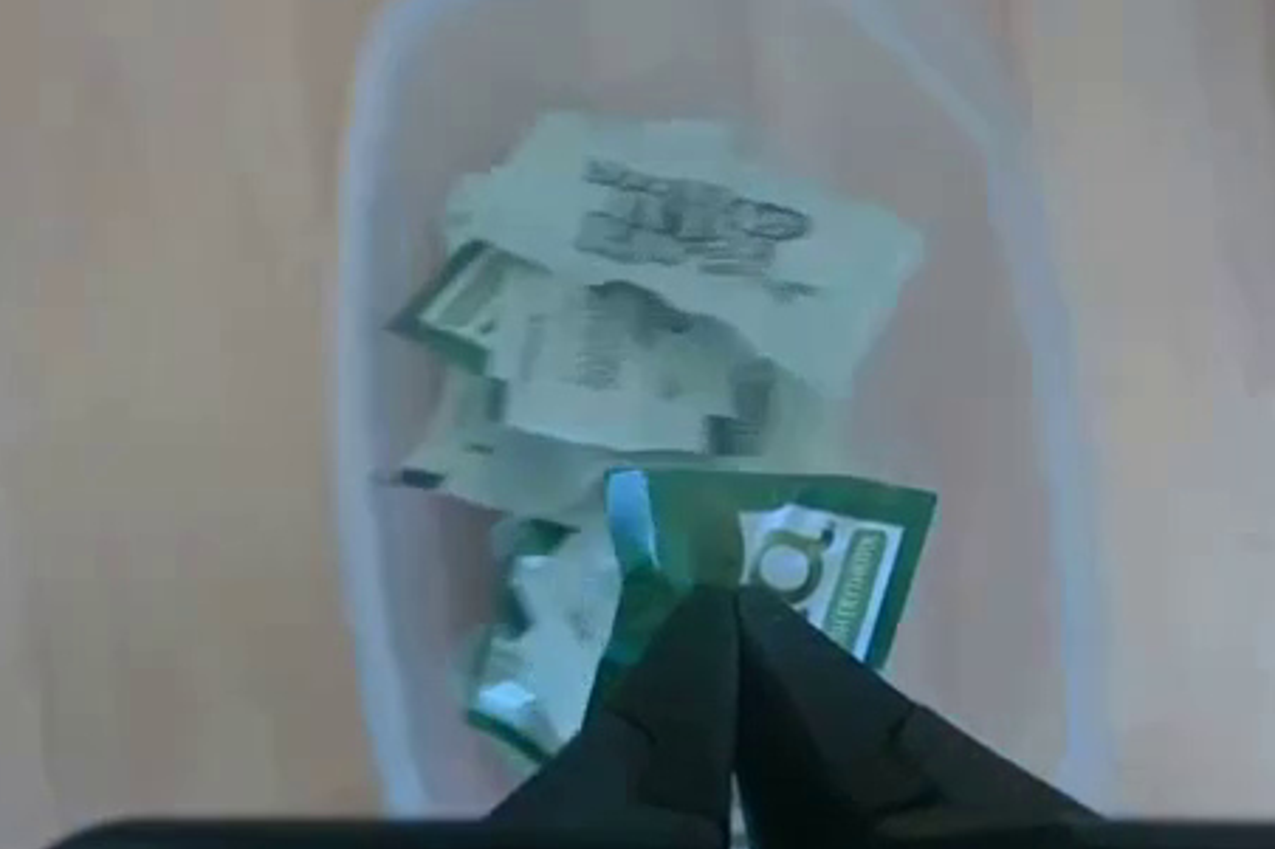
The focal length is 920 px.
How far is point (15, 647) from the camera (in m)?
0.132
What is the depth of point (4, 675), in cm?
13.1
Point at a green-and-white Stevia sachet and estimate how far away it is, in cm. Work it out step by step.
Location: (616, 204)
Edges: (514, 152), (886, 315)
Size in the image = sqrt((886 - 514)^2 + (315 - 152)^2) = 406 px
True size ≈ 6.1 cm
Distance from the camera = focal length * true size / size in the image = 920 * 6.1 / 406 = 13.8 cm
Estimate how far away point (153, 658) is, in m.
0.137
